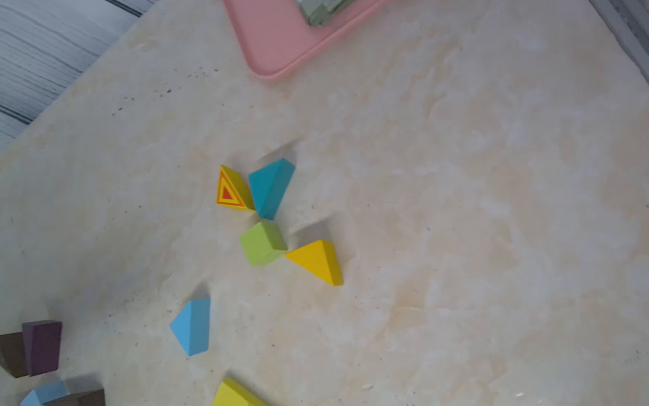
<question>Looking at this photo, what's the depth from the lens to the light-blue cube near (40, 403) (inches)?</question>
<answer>15.5</answer>
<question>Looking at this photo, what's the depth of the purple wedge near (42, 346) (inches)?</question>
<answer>16.3</answer>
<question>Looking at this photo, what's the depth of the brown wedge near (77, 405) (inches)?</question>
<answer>14.6</answer>
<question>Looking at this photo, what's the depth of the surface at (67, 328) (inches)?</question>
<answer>17.3</answer>
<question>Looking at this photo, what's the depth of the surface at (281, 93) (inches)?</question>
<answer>14.4</answer>
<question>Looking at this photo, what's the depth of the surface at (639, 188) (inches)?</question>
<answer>9.0</answer>
